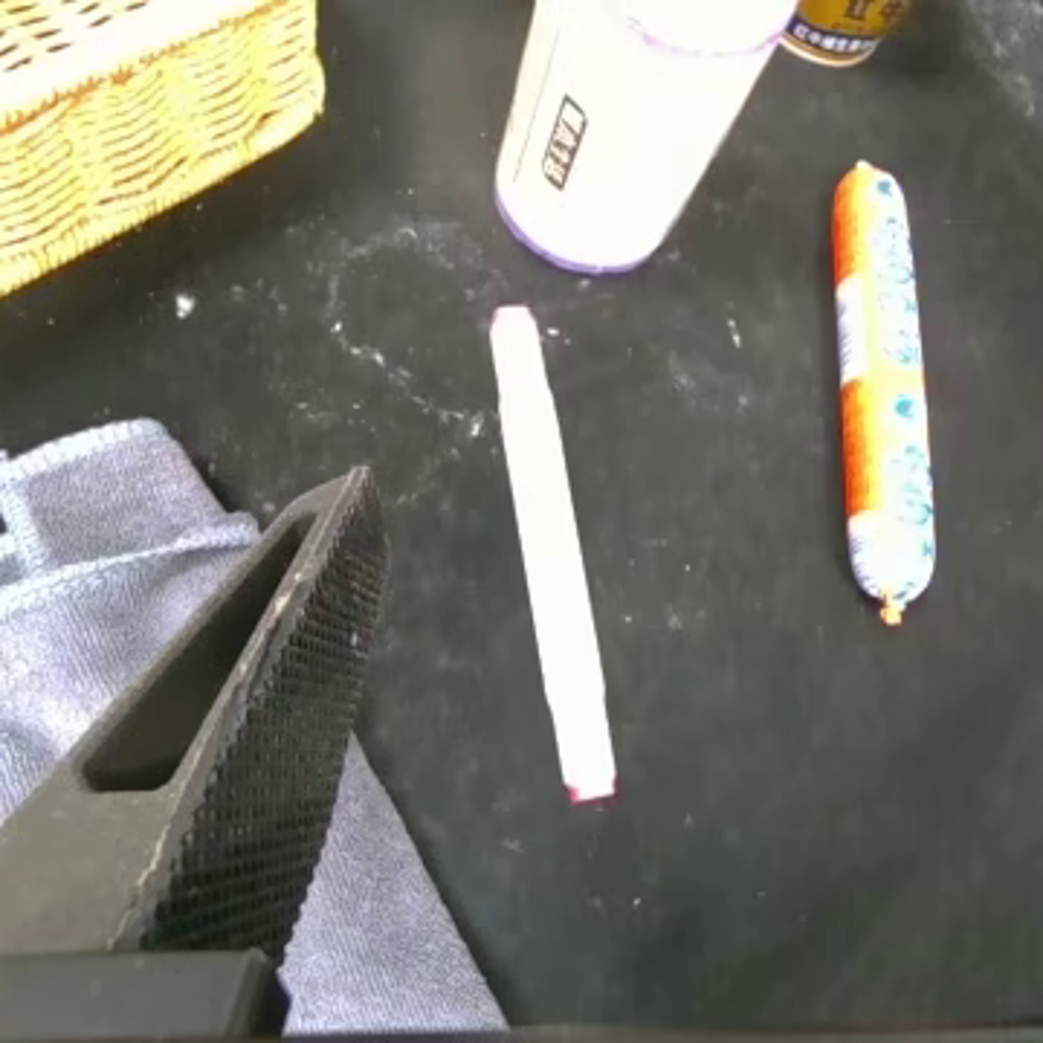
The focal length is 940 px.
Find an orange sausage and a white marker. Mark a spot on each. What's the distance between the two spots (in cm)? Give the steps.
Orange sausage: pixel (882, 378), depth ≈ 31.9 cm
White marker: pixel (543, 551), depth ≈ 28.0 cm
Difference across the image ≈ 12.5 cm
Depth difference = 31.9 − 28.0 = 3.9 cm
Straight-line distance = √(difference across the image² + depth difference²) = √(12.5² + 3.9²) = 13.1 cm
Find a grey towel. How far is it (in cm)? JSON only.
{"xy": [36, 641], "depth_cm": 20.9}
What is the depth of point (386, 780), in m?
0.253
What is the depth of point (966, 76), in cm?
41.9
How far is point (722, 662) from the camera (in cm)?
29.4
